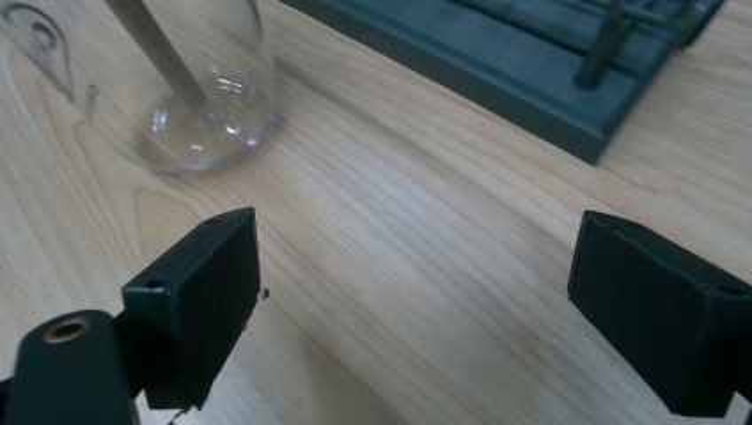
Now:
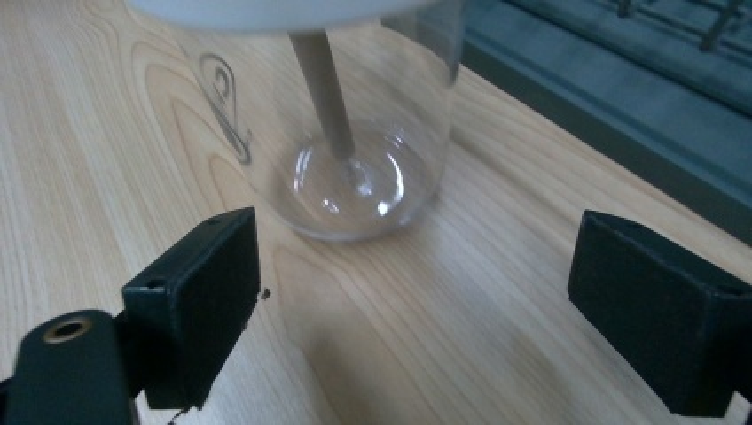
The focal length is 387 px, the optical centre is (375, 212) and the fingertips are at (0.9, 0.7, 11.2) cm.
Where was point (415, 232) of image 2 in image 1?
[260, 159]
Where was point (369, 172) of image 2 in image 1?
[221, 117]
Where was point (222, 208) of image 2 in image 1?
[87, 164]
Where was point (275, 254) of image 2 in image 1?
[136, 194]
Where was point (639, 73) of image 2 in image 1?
[448, 5]
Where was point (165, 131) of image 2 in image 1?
[30, 106]
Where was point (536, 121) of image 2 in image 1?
[372, 58]
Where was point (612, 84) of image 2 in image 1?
[426, 16]
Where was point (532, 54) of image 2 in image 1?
out of view
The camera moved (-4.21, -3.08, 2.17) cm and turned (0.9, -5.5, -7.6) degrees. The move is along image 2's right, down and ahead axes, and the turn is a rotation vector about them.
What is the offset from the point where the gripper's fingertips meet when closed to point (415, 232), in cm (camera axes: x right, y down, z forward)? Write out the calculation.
Match in image 1: (260, 159)
Lens distortion: small
Corrected for the turn = (260, 159) rotated by (-0.9, 5.5, 7.6) degrees = (307, 154)
Shift in x = 307 − 415 = -108 px
Pixels from centre = 307 − 375 = -68 px
Depth = (focal length × move right − pixels from centre × move ahead) ÷ shift = (387 × (-4.21) − (-68) × 2.17) ÷ (-108) = (-1629.27 − (-147.56)) ÷ (-108) = -1481.71 ÷ (-108) = 13.7 cm
Right of the camera = (x − centre x) × depth ÷ focal length = (415 − 375) × 13.7 ÷ 387 = 1.4 cm
Down from the camera = (y − centre y) × depth ÷ focal length = (232 − 212) × 13.7 ÷ 387 = 0.7 cm
Offset = (right, down, depth) − fingertips = (1.4, 0.7, 13.7) − (0.9, 0.7, 11.2) = (0.5, 0.0, 2.5) cm
If I closed now, would that point be between the fingertips? no
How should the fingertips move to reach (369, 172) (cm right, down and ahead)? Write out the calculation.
Match in image 1: (221, 117)
Lens distortion: small
Corrected for the turn = (221, 117) rotated by (-0.9, 5.5, 7.6) degrees = (276, 110)
Shift in x = 276 − 369 = -93 px
Pixels from centre = 276 − 375 = -99 px
Depth = (focal length × move right − pixels from centre × move ahead) ÷ shift = (387 × (-4.21) − (-99) × 2.17) ÷ (-93) = (-1629.27 − (-214.83)) ÷ (-93) = -1414.44 ÷ (-93) = 15.2 cm
Right of the camera = (x − centre x) × depth ÷ focal length = (369 − 375) × 15.2 ÷ 387 = -0.2 cm
Down from the camera = (y − centre y) × depth ÷ focal length = (172 − 212) × 15.2 ÷ 387 = -1.6 cm
Offset = (right, down, depth) − fingertips = (-0.2, -1.6, 15.2) − (0.9, 0.7, 11.2) = (-1.1, -2.3, 4.0) cm
If I closed now, would that point be between the fingertips? no
